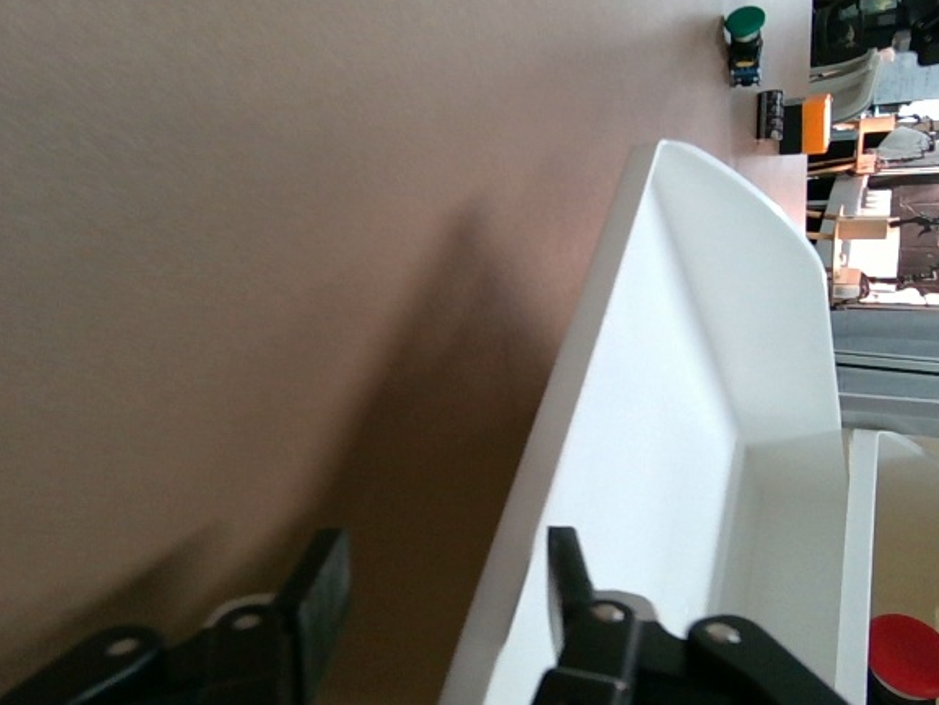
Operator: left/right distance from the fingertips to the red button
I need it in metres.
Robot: right by 0.205
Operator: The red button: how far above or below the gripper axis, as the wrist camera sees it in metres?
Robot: down by 0.103
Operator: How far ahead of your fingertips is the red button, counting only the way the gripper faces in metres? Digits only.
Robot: 0.115
